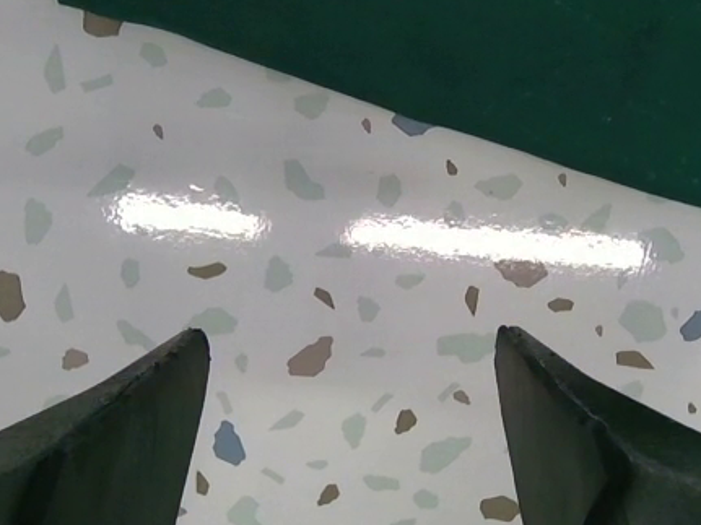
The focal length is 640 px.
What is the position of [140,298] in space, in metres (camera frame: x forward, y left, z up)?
(0.244, 0.079, -0.013)

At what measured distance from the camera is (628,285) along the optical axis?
244 millimetres

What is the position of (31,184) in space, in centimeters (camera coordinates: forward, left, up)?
(22.8, 11.2, 2.8)

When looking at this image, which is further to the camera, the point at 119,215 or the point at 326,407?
the point at 326,407

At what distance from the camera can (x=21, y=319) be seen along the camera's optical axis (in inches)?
9.69

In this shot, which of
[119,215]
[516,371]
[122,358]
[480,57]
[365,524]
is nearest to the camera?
[516,371]

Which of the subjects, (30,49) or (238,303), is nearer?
(30,49)

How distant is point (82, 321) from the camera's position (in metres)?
0.25

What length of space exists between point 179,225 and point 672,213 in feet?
0.61

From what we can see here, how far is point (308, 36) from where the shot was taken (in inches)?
8.20

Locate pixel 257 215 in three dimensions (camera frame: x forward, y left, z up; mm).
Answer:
(232, 33, 17)

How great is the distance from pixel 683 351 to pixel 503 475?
0.304ft

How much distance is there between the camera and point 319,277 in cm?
24.1

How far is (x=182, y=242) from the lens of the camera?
0.774 ft

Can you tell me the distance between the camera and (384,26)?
207mm

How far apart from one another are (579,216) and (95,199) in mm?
177

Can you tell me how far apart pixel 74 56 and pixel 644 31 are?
0.628 feet

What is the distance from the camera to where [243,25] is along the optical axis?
0.21m

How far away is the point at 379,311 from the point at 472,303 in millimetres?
36

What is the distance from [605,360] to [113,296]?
0.20m

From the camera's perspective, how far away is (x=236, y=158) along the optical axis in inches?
8.86

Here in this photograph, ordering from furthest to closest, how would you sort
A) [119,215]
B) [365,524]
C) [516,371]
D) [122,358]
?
[365,524] → [122,358] → [119,215] → [516,371]

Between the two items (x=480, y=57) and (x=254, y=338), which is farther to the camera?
(x=254, y=338)
